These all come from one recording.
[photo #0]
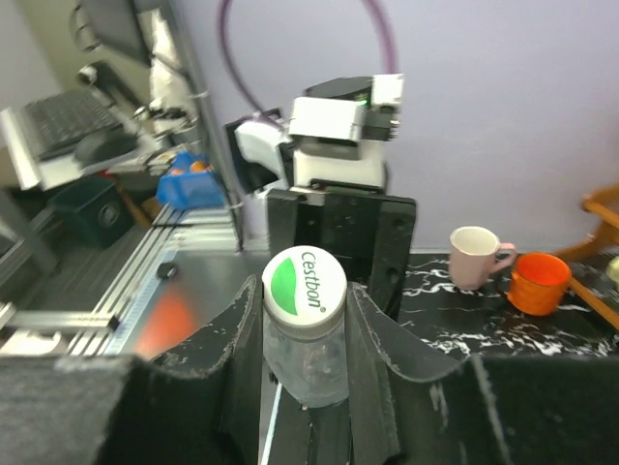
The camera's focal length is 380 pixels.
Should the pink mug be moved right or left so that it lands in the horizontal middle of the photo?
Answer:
Left.
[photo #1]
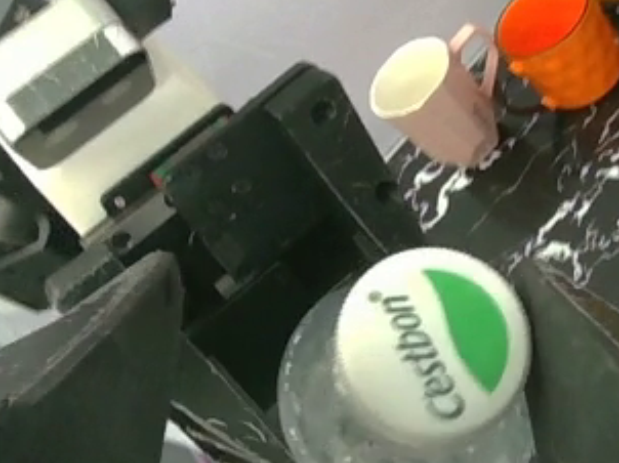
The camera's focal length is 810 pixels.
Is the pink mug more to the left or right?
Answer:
Right.
